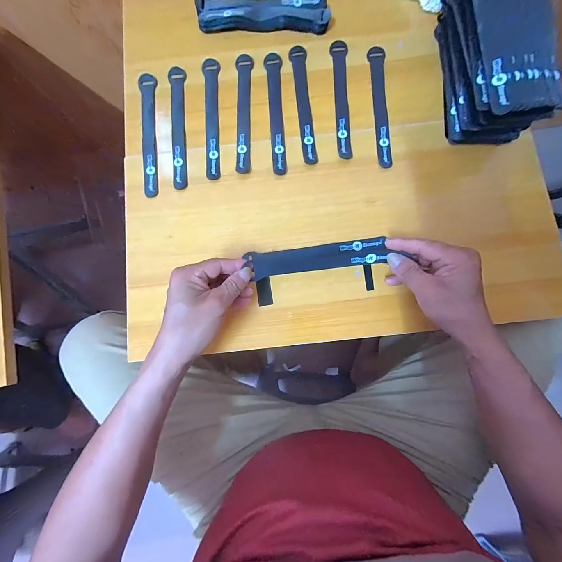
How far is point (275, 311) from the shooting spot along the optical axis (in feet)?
1.15

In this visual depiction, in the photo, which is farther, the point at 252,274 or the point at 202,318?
the point at 252,274

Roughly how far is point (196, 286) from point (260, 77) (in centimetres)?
34.9

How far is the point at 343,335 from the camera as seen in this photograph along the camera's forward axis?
0.34 metres

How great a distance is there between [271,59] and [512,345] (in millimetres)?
613

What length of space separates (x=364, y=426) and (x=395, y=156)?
40.9 centimetres

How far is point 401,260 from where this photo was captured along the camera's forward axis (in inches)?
11.96

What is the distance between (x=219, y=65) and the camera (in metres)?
0.41

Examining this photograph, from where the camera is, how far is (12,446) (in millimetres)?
790

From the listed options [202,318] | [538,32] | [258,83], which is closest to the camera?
[202,318]

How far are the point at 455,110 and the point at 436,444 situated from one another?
0.47 metres

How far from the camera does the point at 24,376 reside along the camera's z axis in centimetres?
81.3

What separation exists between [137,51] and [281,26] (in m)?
0.23

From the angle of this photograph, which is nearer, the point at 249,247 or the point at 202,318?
the point at 202,318

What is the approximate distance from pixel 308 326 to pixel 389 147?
284 mm

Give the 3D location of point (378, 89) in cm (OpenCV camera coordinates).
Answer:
(14.7, -28.9, 39.3)

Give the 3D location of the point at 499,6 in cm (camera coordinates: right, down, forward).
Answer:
(24.5, -30.7, 29.2)

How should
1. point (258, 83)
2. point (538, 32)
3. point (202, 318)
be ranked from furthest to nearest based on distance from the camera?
point (258, 83) > point (538, 32) > point (202, 318)

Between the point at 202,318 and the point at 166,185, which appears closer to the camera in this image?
the point at 202,318

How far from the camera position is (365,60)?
1.313 feet

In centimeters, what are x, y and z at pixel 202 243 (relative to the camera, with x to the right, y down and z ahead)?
(-11.1, -5.3, 36.9)

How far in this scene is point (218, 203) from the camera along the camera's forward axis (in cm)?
37.4

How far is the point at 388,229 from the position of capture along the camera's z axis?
360 mm
